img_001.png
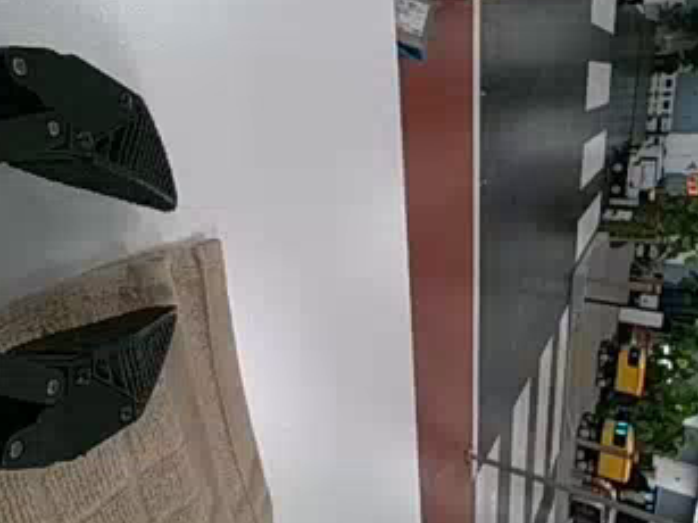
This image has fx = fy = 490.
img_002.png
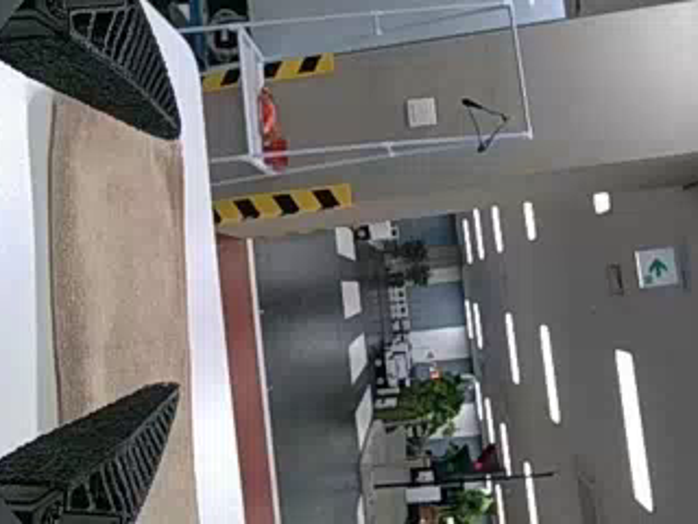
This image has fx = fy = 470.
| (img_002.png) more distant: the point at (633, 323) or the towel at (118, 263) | the point at (633, 323) |
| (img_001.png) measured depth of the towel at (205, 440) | 0.24 m |
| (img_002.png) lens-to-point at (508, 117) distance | 2.05 m |
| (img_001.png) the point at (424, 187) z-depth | 2.32 m |
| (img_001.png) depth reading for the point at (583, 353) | 7.05 m |
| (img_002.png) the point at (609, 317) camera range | 4.03 m |
